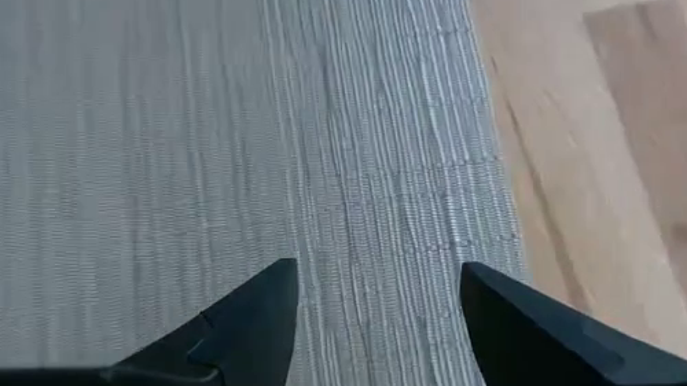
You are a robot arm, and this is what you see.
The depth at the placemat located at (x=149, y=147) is seventeen centimetres.
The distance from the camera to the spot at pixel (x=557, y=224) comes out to seventeen centimetres.
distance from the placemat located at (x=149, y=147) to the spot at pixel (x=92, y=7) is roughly seven centimetres
